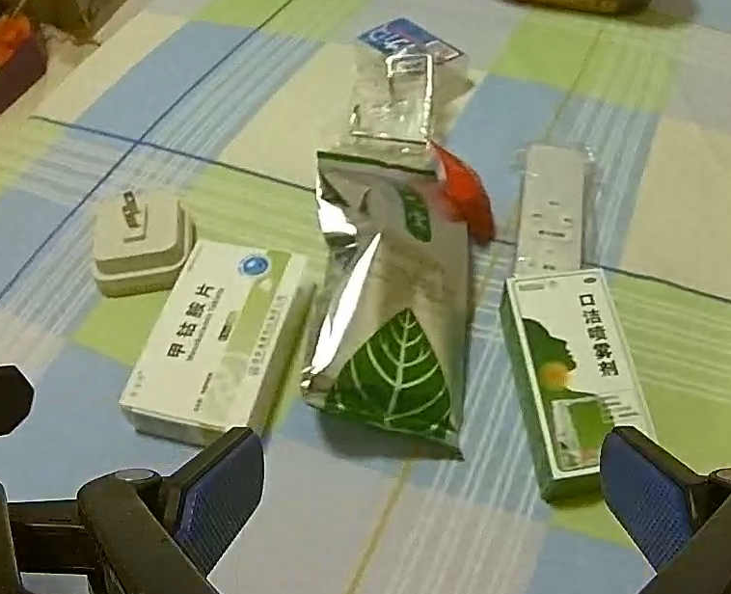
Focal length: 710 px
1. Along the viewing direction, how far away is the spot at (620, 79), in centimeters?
Its depth is about 55.0 centimeters.
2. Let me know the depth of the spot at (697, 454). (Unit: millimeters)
Roughly 342 millimeters.
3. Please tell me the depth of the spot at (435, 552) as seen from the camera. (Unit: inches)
The camera is 12.7 inches from the spot at (435, 552).
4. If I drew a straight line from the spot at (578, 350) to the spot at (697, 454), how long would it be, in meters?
approx 0.088 meters
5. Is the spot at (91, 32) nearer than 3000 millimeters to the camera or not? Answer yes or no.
Yes.
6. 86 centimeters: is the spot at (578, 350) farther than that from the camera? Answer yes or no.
No.
